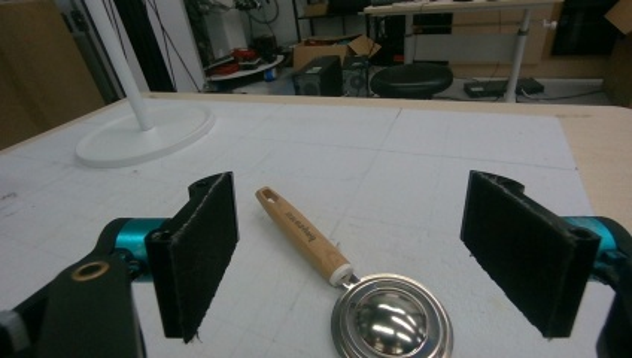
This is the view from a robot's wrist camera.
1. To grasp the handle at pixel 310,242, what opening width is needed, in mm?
approx. 21 mm
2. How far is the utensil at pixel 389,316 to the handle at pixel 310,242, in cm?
approx. 7.6 cm
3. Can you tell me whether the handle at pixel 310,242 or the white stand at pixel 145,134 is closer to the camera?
the handle
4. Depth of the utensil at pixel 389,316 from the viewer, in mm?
approx. 202 mm
